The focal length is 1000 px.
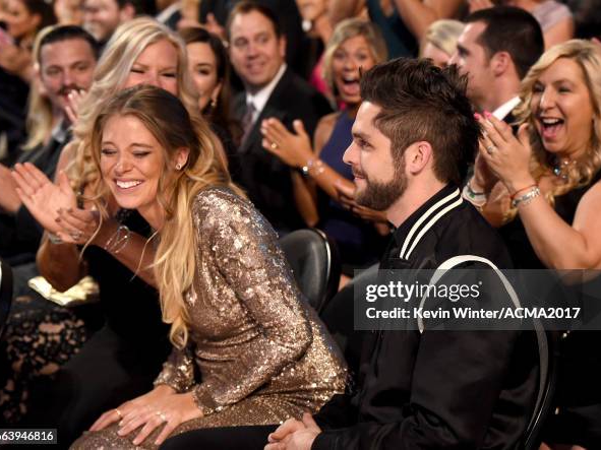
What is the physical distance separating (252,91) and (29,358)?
2062mm

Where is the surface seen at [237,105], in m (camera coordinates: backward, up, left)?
(-5.54, 0.66, 0.35)

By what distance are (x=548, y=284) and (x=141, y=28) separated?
1.92 metres

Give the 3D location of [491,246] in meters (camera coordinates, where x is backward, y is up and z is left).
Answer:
(-2.37, -0.05, -0.45)

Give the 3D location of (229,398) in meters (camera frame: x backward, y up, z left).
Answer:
(-2.89, -0.50, 0.20)

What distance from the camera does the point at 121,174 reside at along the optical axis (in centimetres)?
310

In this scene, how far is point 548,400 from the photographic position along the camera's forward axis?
2.32m

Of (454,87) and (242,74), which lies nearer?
(454,87)

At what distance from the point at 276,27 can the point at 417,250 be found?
10.7ft

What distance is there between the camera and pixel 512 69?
4229 millimetres

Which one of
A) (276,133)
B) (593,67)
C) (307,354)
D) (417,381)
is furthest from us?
(276,133)

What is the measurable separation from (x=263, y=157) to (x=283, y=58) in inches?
28.8

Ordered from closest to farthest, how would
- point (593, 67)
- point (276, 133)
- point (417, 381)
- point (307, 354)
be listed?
point (417, 381) → point (307, 354) → point (593, 67) → point (276, 133)

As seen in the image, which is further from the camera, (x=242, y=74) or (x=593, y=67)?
(x=242, y=74)

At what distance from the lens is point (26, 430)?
11.2 feet

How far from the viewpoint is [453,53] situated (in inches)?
182

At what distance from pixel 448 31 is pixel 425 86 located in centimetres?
233

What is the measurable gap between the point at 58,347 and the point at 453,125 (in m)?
2.15

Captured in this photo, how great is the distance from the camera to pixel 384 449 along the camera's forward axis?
2.22m

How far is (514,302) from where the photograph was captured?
2.20m

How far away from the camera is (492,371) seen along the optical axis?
2.14m

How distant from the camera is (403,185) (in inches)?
97.0

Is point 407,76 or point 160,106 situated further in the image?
point 160,106
